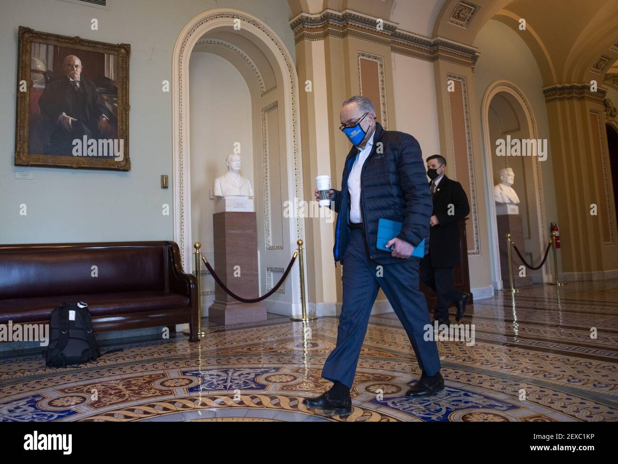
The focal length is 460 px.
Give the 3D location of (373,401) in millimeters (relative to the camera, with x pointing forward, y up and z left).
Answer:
(2545, -941, -360)

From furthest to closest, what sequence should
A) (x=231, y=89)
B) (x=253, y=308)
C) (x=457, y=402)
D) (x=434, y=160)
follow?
(x=231, y=89) > (x=253, y=308) > (x=434, y=160) > (x=457, y=402)

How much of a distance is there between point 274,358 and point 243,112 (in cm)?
479

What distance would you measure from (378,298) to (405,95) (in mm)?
3333

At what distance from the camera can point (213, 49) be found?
23.1ft

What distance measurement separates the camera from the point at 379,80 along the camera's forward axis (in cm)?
691

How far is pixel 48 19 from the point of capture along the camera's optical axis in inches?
198

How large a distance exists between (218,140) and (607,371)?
5.85 m

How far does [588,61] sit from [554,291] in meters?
5.77

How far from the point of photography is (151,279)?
5.16 m

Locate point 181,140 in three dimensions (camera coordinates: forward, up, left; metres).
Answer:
(5.68, 1.13, 1.57)

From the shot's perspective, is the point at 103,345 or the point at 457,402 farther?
the point at 103,345

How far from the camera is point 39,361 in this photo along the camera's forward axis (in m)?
3.95

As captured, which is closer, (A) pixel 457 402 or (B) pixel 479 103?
(A) pixel 457 402

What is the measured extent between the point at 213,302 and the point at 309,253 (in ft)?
4.95

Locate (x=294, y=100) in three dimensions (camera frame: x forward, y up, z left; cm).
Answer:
(666, 190, 21)

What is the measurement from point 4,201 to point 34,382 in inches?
91.0

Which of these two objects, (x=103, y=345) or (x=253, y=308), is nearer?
(x=103, y=345)

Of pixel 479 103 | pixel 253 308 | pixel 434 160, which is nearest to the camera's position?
pixel 434 160

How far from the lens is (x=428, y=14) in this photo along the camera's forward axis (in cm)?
765

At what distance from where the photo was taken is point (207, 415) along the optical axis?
2371 millimetres

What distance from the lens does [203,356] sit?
3.92 m

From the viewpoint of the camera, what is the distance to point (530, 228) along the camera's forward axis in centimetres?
1023
